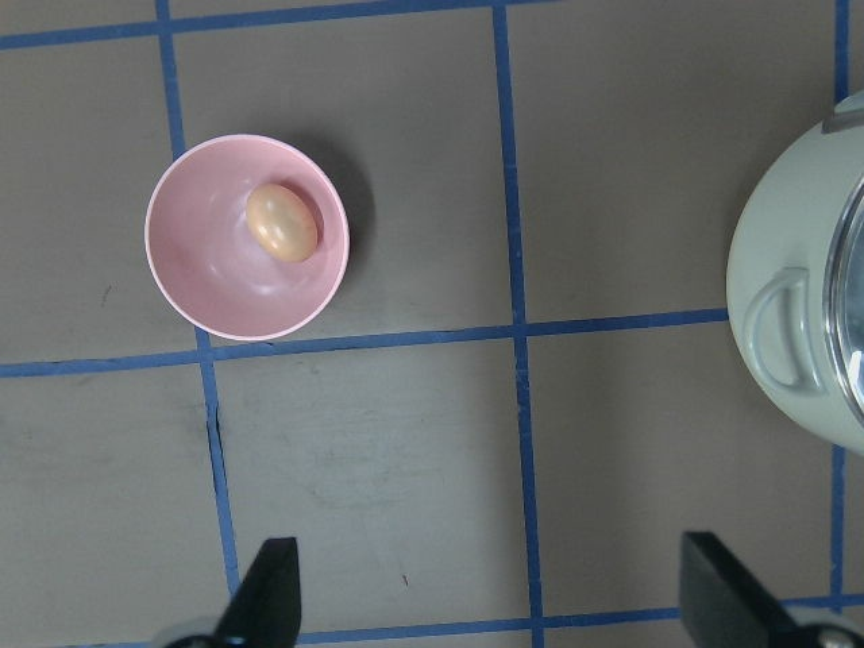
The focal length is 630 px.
Which way should the tan egg near (280, 222) slide to reach the nearer side edge of the photo, right or left?
A) right
B) left
Answer: B)
Would someone be mistaken to describe the small pink bowl near (213, 273) as smaller than the tan egg near (280, 222)?
A) yes
B) no
Answer: A)
Which one could be packed into the other's tight-fitting case, the small pink bowl near (213, 273) or the tan egg near (280, 222)?
A) the small pink bowl
B) the tan egg
Answer: B)
